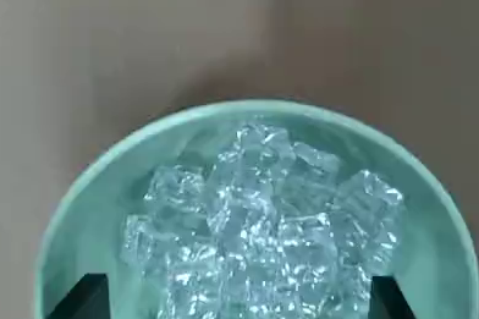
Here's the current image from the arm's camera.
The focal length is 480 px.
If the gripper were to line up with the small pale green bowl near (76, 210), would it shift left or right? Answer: Left.
